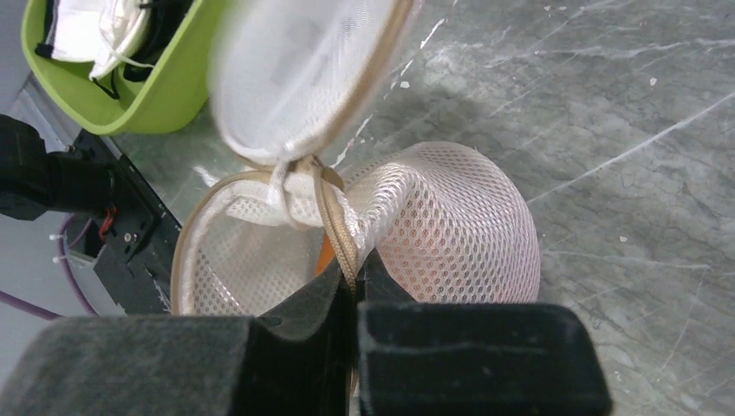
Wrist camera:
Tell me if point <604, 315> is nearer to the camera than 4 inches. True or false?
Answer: False.
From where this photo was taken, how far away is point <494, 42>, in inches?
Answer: Approx. 11.7 inches.
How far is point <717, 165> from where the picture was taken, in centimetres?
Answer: Approx. 23.2 centimetres.
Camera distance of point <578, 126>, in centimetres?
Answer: Approx. 26.5 centimetres.
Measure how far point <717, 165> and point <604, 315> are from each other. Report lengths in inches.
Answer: Approx. 4.6 inches.
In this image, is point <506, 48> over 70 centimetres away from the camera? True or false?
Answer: False.
